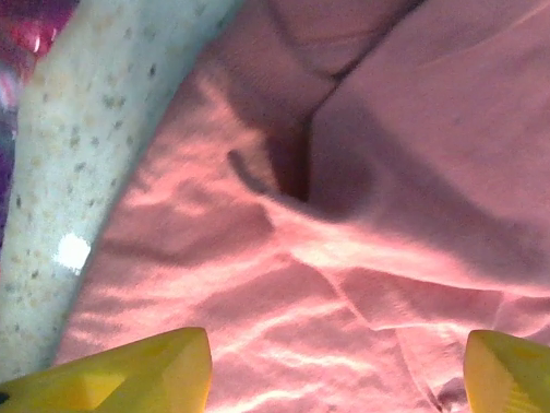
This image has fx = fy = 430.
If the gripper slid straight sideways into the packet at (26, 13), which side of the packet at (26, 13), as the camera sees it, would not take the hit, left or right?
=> left
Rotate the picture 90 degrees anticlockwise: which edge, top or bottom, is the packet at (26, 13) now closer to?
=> bottom
